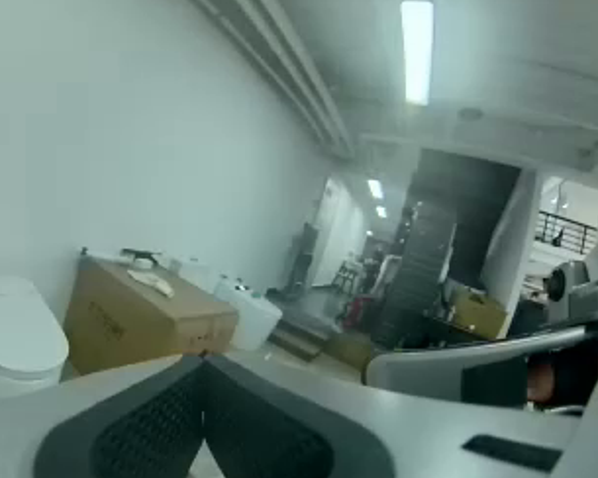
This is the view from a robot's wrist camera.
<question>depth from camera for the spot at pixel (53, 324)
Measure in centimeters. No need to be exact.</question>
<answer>Its depth is about 90 cm.</answer>
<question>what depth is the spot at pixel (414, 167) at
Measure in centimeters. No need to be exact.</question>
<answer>I'd say 412 cm.</answer>
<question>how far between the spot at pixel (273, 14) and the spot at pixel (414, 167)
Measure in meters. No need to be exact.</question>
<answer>3.02 m or so.</answer>
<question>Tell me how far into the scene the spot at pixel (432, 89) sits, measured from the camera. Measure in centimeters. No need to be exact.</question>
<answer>The camera is 264 cm from the spot at pixel (432, 89).</answer>
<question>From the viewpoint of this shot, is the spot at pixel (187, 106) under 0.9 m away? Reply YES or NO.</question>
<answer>NO</answer>
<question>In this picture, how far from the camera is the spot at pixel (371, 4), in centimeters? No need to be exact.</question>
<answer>It's 185 cm away.</answer>
